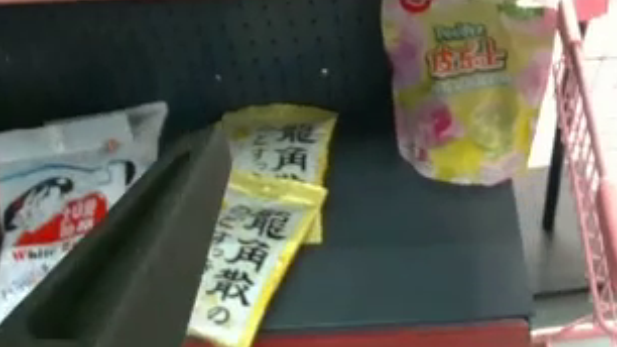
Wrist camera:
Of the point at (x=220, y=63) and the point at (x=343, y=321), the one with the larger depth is the point at (x=220, y=63).
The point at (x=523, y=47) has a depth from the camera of 62.1 centimeters.
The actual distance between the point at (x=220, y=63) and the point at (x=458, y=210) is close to 31.2 centimeters.
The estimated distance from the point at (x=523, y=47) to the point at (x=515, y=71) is 2.5 centimeters.
